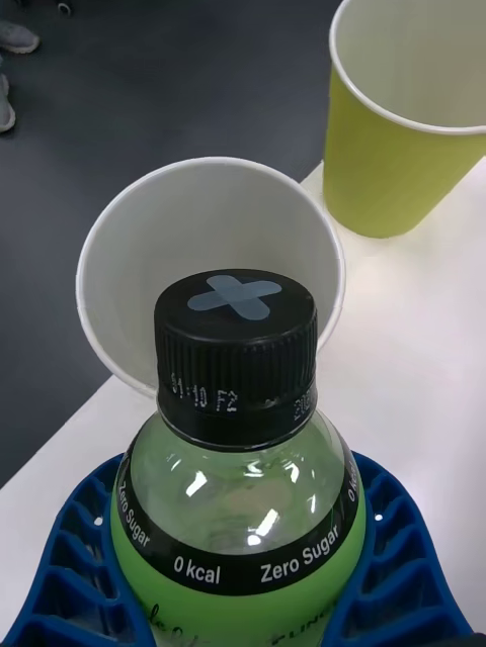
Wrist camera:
Q1. In terms of distance to the camera, which is greater: the surface at 118,416 or the surface at 313,56?
A1. The surface at 313,56

Q2. In terms of distance to the camera, which is greater: the surface at 342,287 or the surface at 469,267?
A2. The surface at 469,267

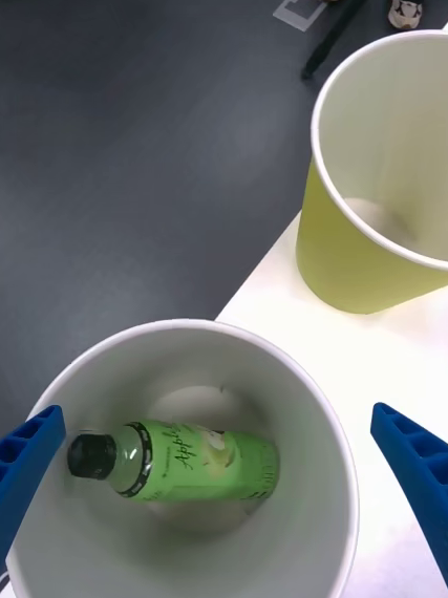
Q3. In terms of distance to the camera, which is greater: the green bin at 389,171 or the gray bin at 318,454?
A3. The green bin

Q4. In terms of distance to the camera, which is greater: the surface at 242,556 or the surface at 366,24?
A4. The surface at 366,24

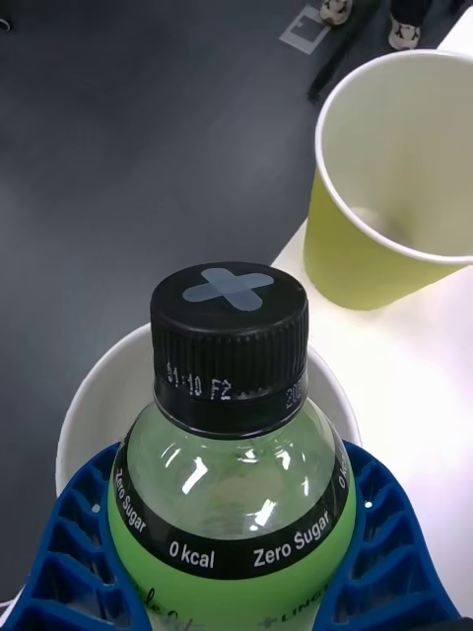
Q5. In terms of distance to the camera, which is greater: the gray bin at 85,414 or the green bin at 395,187?
A5. The green bin

Q6. In terms of distance to the camera, which is greater: the surface at 32,502 or the surface at 114,189?
A6. The surface at 114,189

